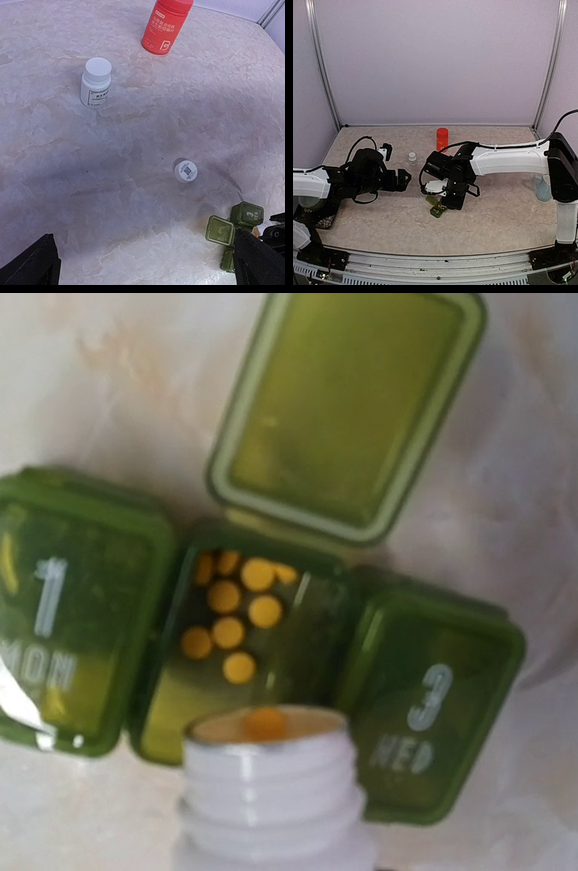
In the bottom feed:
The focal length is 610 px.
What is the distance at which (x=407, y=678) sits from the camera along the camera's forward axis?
95 mm

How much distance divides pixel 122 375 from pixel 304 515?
39 mm

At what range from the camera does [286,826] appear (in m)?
0.07

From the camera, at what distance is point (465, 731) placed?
9.9cm

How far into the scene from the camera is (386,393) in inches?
3.20

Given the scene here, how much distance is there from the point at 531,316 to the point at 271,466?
6.0 cm

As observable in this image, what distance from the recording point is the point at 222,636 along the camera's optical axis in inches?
3.71

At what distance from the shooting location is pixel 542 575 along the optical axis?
0.12 metres

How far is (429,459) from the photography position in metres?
0.11

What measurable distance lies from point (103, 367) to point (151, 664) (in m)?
0.05

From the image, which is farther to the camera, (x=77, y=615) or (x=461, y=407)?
(x=461, y=407)

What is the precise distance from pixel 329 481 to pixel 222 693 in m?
0.04

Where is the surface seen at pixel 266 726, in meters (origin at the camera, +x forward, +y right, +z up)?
(0.080, -0.003, -0.019)

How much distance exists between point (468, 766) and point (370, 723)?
22 mm

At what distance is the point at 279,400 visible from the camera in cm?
8.1

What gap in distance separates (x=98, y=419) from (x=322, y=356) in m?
0.04

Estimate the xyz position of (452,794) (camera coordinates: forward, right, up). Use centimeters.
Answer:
(10.4, 2.9, -3.8)

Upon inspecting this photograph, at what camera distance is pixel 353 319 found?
76mm

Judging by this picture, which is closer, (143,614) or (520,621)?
(143,614)

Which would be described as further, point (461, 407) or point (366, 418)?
point (461, 407)

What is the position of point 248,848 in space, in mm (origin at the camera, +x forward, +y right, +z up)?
(71, -5, -32)
